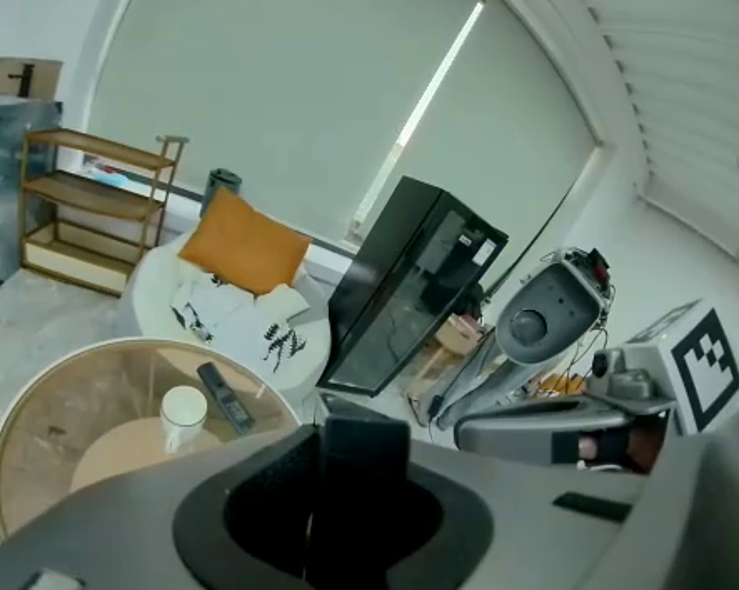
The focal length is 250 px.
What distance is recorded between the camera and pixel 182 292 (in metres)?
0.821

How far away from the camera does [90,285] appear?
0.725 metres

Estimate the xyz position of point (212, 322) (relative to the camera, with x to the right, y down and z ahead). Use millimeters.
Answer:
(-631, 111, 889)

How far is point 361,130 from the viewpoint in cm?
128.3

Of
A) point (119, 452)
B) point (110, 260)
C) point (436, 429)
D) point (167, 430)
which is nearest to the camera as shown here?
point (167, 430)

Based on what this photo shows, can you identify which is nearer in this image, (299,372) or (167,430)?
(167,430)

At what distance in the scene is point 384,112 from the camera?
1.262m

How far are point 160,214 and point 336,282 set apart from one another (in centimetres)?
105.7

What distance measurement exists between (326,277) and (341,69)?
3.860 ft

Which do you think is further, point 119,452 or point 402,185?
point 402,185

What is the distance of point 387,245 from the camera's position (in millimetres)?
1042

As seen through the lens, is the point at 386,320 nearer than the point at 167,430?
No

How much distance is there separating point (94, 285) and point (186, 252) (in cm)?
50.5

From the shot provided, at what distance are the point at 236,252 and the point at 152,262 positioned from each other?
0.363 metres

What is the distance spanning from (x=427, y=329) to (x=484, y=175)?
126.1 cm

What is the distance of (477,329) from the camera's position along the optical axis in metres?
1.930

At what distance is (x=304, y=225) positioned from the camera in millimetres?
1510

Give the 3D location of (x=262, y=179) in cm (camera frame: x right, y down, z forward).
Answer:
(-57.7, -66.3, 125.9)

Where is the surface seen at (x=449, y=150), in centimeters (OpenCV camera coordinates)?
(53.7, -91.6, 151.0)

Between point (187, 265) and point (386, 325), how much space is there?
901mm

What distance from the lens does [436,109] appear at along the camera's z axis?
1332 millimetres

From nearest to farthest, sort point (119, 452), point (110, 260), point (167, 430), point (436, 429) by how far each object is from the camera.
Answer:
point (167, 430), point (119, 452), point (110, 260), point (436, 429)

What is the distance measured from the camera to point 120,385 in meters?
0.383
